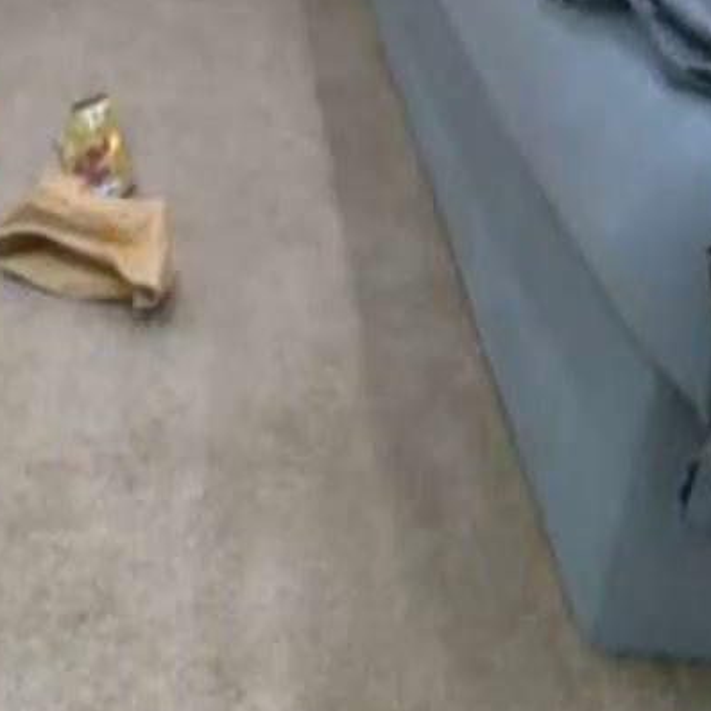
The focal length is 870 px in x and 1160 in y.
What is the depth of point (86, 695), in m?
0.540
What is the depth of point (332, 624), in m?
0.596
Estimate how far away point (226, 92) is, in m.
1.261
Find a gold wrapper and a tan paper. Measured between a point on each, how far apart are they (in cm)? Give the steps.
Gold wrapper: pixel (92, 142), depth ≈ 105.7 cm
Tan paper: pixel (79, 244), depth ≈ 83.3 cm
Gap in the image plane ≈ 10.1 cm
Depth gap = 105.7 − 83.3 = 22.4 cm
Distance = √(gap in the image plane² + depth gap²) = √(10.1² + 22.4²) = 24.6 cm
